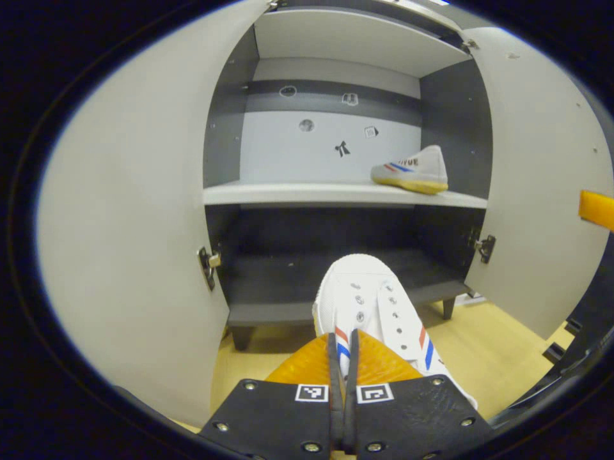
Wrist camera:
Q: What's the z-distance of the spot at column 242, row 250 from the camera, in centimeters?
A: About 50.3 cm.
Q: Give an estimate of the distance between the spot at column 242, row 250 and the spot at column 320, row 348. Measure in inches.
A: About 17.1 in.
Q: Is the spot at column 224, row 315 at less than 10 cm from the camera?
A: No.
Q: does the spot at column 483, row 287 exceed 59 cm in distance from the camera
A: No.
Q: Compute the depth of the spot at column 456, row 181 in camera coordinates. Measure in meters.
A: About 0.368 m.
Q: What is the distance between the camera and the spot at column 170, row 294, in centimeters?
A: About 15.0 cm.
